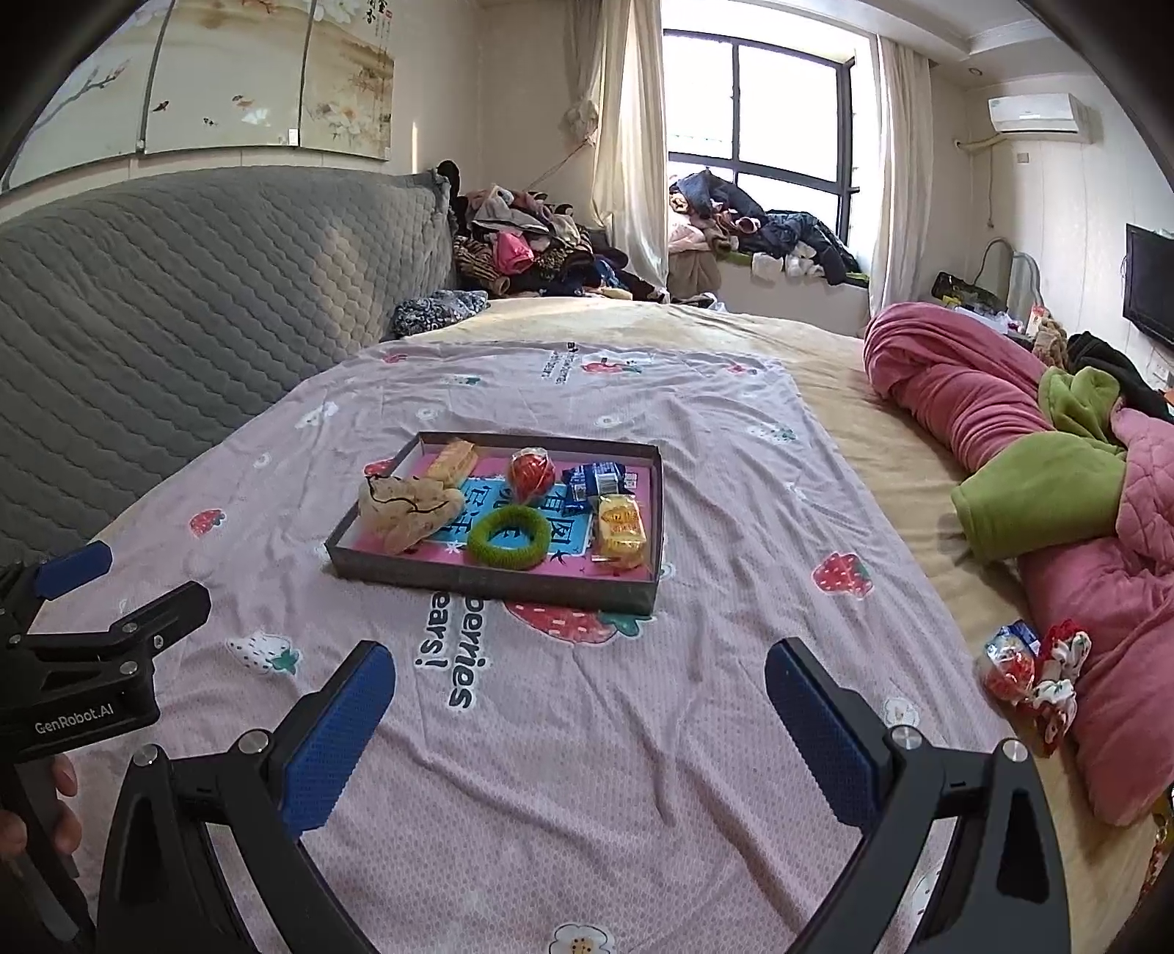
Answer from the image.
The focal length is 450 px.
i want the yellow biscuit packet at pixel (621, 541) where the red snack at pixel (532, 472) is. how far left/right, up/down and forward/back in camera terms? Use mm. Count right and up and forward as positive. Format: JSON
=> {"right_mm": -83, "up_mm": 65, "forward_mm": 61}
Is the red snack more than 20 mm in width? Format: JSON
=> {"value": true}
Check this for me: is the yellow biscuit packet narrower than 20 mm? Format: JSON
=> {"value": false}
